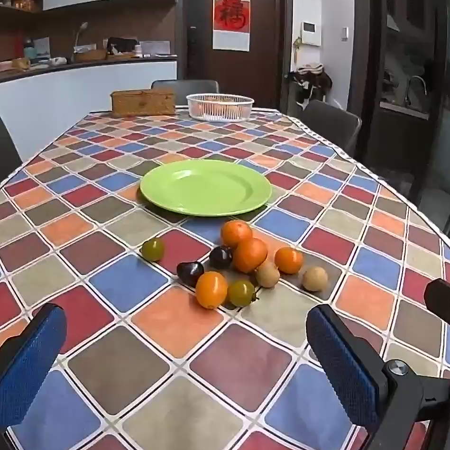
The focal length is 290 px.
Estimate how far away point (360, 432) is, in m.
0.154
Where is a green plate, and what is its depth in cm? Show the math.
Pixel: (206, 188)
Edges: (140, 188), (270, 188)
Apparent size = 270 - 140 = 130 px
Physical size ≈ 21.8 cm
Depth = focal length * physical size / apparent size = 290 * 21.8 / 130 = 48.6 cm
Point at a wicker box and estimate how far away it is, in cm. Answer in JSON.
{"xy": [138, 101], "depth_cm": 106.0}
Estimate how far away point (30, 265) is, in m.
0.328
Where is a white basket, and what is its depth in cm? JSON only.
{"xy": [209, 107], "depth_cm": 97.8}
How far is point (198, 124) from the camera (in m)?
0.951
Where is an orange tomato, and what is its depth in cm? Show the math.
Pixel: (251, 252)
Edges: (236, 268), (262, 241)
Apparent size = sqrt((262 - 236)^2 + (268 - 241)^2) = 37 px
Physical size ≈ 4.2 cm
Depth = focal length * physical size / apparent size = 290 * 4.2 / 37 = 32.9 cm
